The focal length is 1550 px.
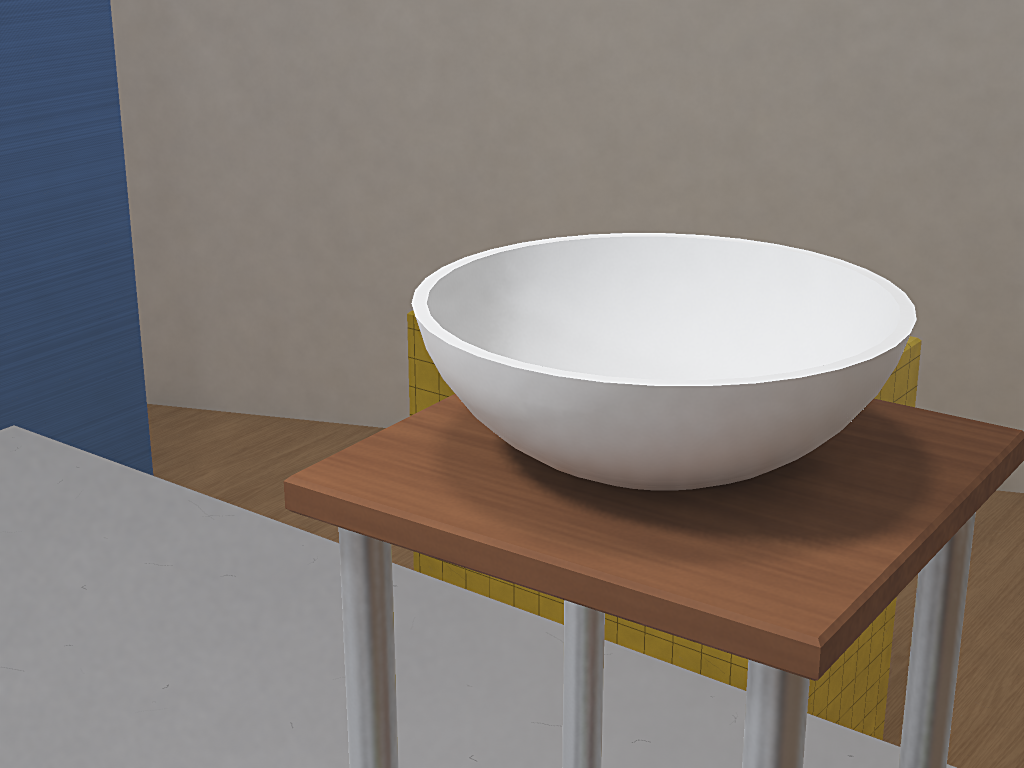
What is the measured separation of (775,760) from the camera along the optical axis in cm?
26.9

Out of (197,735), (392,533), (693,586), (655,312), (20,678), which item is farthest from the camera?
(20,678)

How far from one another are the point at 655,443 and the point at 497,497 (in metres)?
0.040

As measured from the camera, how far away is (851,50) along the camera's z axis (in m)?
2.889

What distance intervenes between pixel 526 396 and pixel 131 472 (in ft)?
2.670

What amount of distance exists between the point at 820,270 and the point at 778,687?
11.0 cm

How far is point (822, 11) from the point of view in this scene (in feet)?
9.443

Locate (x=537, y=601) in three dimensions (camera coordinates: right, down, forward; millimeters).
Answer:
(33, 282, 2012)

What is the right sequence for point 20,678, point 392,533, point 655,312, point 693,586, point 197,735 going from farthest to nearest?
point 20,678, point 197,735, point 655,312, point 392,533, point 693,586

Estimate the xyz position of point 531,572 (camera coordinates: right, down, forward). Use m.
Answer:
(0.004, 0.034, 0.280)

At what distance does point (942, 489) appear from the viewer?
0.304 meters

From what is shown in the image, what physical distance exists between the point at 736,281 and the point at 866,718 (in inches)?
70.63

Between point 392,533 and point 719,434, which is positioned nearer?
point 719,434

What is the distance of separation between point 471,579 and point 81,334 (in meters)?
0.646

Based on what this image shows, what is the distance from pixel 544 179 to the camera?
312.9 cm

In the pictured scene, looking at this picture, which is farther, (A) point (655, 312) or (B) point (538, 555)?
(A) point (655, 312)

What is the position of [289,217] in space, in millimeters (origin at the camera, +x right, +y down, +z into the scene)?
(-475, -355, 3305)

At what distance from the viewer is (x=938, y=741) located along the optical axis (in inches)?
13.85

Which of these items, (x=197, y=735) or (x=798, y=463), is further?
(x=197, y=735)

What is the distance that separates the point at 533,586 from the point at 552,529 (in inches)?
0.49

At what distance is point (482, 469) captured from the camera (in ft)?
1.029

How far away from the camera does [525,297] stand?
348 mm

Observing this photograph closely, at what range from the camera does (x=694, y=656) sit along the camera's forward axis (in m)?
1.880
